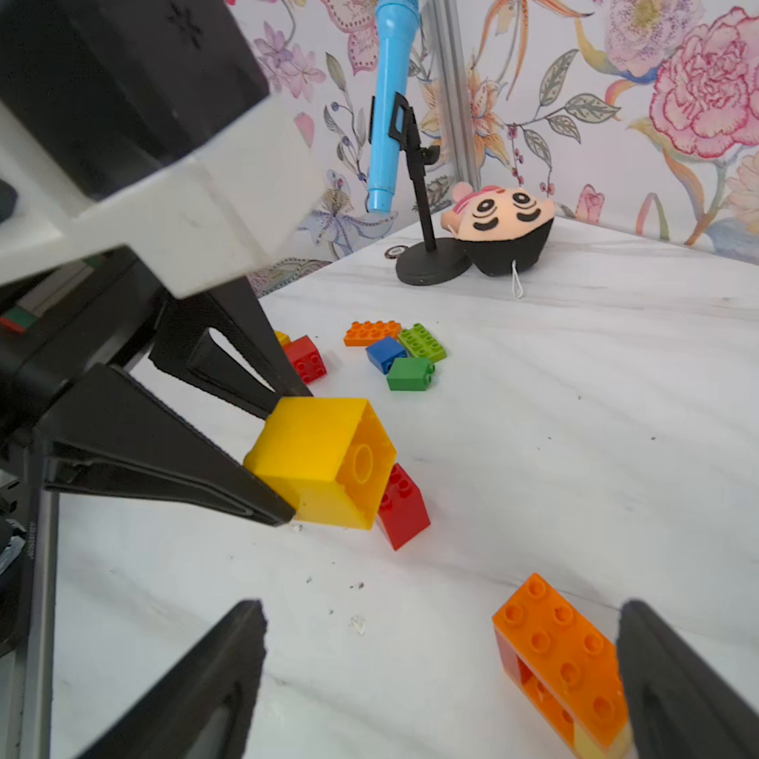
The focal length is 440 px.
If depth keying removed only the more distant of the yellow lego brick at [323, 454] and the plush doll, would the plush doll stay in the picture?
no
First claim: the plush doll is nearer the camera than the yellow lego brick at [323, 454]. Second claim: the yellow lego brick at [323, 454] is nearer the camera than the plush doll. Which is false, the first claim or the second claim?
the first claim
If a robot misplaced the plush doll onto the yellow lego brick at [323, 454]'s location, which direction in the image fixes it, right or left?
right
To increase the gap between the yellow lego brick at [323, 454] and the plush doll by moving only the yellow lego brick at [323, 454], do I sweep it right or left in the image?
left
If a horizontal line swept down the image from its top edge, which would it touch first, the plush doll or the yellow lego brick at [323, 454]?
the plush doll
